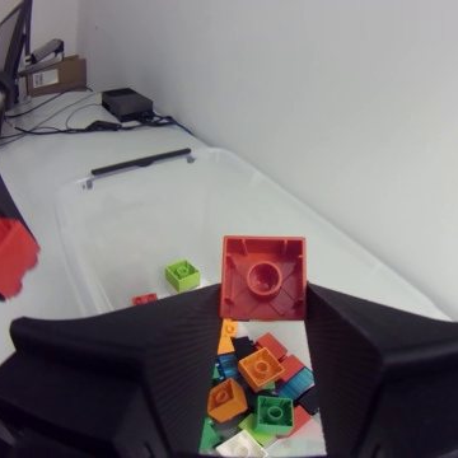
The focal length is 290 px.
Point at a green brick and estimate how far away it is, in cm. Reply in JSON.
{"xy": [181, 272], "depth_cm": 32.3}
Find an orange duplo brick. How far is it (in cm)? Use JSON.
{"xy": [225, 396], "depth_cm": 22.5}
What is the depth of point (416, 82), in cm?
34.7
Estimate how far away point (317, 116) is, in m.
0.496
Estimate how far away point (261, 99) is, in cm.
57.5
